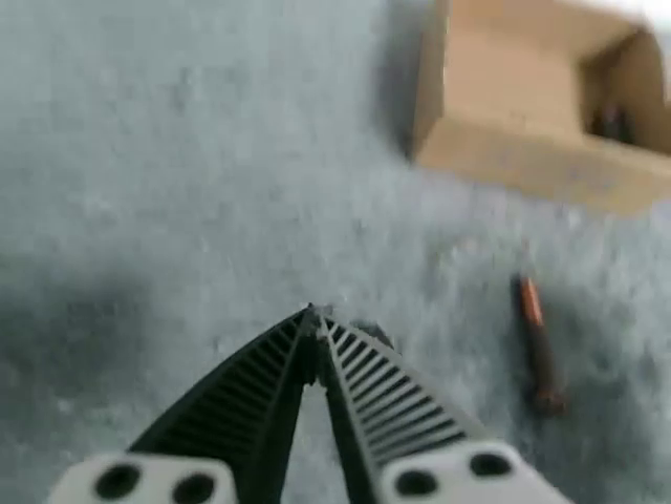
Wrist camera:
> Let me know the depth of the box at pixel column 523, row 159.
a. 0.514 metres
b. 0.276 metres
b
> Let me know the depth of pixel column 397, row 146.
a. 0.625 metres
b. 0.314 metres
b
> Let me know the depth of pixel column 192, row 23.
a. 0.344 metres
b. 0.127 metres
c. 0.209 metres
a
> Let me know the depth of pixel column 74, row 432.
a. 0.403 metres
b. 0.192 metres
b
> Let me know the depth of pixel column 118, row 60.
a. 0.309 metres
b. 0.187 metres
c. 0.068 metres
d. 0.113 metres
a
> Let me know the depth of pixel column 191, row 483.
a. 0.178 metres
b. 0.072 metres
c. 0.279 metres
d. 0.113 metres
b
